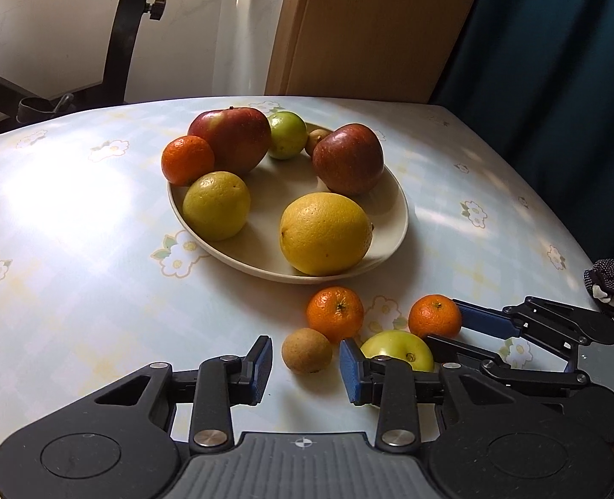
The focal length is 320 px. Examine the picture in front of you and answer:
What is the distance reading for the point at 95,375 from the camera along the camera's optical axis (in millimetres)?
147

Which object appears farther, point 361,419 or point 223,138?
point 223,138

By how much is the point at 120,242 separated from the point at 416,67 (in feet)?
1.774

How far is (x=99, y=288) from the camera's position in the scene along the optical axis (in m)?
0.181

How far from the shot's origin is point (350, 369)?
0.115 meters

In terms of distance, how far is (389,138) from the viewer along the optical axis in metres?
0.394

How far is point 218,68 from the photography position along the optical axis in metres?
0.839

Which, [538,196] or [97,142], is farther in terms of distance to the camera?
[538,196]

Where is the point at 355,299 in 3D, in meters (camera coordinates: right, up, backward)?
(0.029, -0.030, -0.191)

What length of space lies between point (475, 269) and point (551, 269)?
15.1 centimetres

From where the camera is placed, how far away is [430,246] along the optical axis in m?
0.280

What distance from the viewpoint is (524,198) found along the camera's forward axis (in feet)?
1.336

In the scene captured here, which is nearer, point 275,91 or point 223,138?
point 223,138

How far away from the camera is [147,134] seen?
0.974ft

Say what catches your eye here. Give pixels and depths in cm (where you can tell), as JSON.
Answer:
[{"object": "small brown fruit", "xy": [307, 350], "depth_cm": 16.9}, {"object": "cream plate", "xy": [402, 218], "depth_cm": 25.5}, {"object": "dark curtain", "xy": [566, 86]}]

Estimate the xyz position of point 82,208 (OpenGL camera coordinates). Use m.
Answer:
(-0.188, 0.038, -0.218)

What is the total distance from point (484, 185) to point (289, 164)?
27.4cm

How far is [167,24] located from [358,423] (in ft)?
3.405
